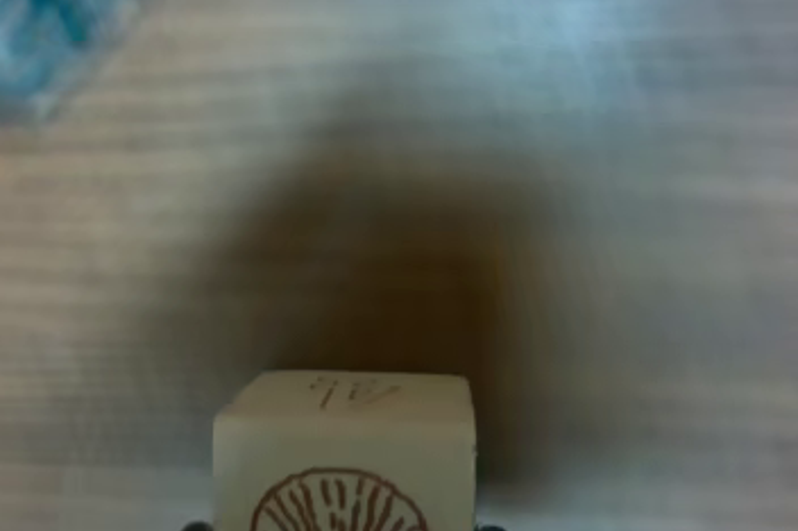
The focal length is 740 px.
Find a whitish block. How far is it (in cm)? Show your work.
Pixel: (341, 443)
Edges: (216, 515), (472, 522)
Apparent size = √((472 − 216)² + (522 − 515)²) = 256 px
Physical size ≈ 3.0 cm
Distance from the camera = focal length × physical size ÷ apparent size = 740 × 3.0 ÷ 256 = 8.7 cm
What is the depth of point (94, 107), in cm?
11.1
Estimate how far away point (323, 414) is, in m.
0.088
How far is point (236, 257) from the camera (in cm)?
11.2
